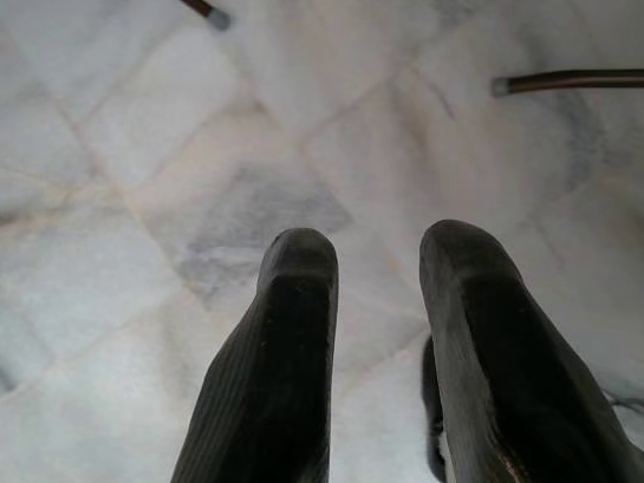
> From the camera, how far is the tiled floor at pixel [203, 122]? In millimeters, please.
726 millimeters
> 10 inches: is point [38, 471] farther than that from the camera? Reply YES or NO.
YES
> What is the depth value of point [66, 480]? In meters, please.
0.732 meters
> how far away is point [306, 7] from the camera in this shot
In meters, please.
0.710 meters
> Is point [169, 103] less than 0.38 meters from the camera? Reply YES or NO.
NO
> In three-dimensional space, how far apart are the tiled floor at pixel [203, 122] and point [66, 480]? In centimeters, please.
56.4 centimeters
